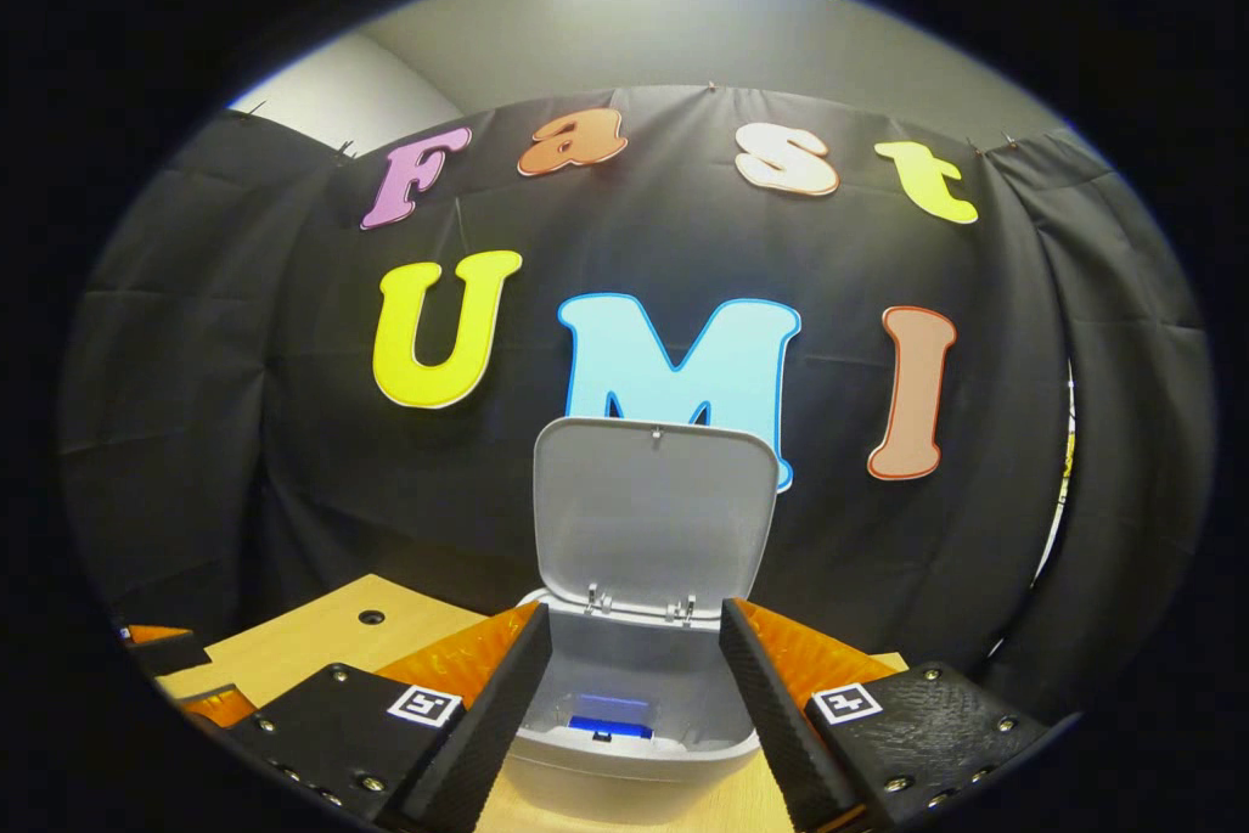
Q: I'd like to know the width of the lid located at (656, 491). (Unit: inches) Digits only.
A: 7.6
